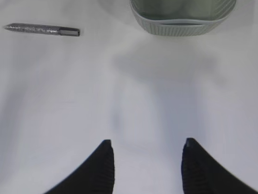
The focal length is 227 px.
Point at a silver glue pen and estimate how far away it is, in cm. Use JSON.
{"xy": [41, 29], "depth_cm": 39.5}
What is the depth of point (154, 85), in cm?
39.1
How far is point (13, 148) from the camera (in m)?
0.39
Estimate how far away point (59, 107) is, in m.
0.39
